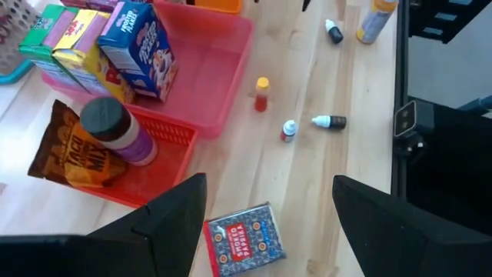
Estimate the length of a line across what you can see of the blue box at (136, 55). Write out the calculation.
Actual span ≈ 8.5 cm
Edges: (118, 70), (166, 32)
Span in the image = √((166 − 118)² + (70 − 32)²) = 61 px
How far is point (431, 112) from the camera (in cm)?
32.6
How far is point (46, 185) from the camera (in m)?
0.342
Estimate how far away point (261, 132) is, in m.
0.374
